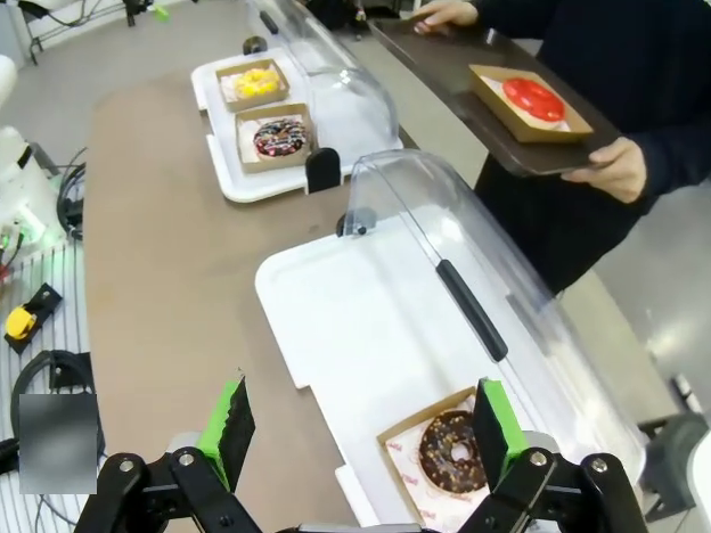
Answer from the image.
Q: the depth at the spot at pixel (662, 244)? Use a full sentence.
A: Seen from the camera, the spot at pixel (662, 244) lies at a depth of 1.875 m.
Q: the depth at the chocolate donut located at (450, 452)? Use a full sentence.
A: Seen from the camera, the chocolate donut located at (450, 452) lies at a depth of 0.404 m.
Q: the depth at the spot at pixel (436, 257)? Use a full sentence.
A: Seen from the camera, the spot at pixel (436, 257) lies at a depth of 0.344 m.
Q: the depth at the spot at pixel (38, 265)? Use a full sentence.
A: Seen from the camera, the spot at pixel (38, 265) lies at a depth of 0.699 m.
